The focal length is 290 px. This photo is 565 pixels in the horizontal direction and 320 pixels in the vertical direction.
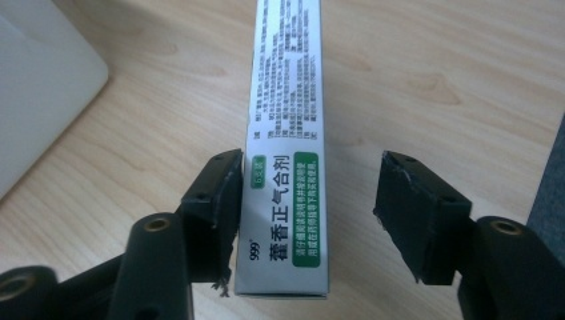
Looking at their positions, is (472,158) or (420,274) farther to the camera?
(472,158)

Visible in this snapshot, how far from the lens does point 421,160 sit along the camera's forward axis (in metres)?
0.190

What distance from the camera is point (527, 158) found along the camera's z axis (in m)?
0.186

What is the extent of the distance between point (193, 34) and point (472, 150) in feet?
0.756

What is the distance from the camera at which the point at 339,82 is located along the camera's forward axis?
0.711ft

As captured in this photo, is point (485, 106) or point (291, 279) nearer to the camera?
point (291, 279)

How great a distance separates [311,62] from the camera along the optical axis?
111 millimetres

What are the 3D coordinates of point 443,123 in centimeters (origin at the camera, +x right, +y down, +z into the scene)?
(11.1, -2.5, 19.9)

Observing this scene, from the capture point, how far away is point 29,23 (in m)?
0.161

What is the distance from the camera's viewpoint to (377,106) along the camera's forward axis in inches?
8.15

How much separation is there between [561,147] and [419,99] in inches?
4.79

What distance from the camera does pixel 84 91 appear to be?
21.0 cm

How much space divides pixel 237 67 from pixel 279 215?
6.64 inches

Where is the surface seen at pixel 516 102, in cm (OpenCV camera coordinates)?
(16.4, -4.0, 20.2)

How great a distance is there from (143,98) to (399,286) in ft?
0.720

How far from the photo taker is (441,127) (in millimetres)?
198

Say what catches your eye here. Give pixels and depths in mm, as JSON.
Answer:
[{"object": "box", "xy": [285, 154], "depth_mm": 97}]

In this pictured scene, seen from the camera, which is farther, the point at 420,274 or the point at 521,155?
the point at 521,155
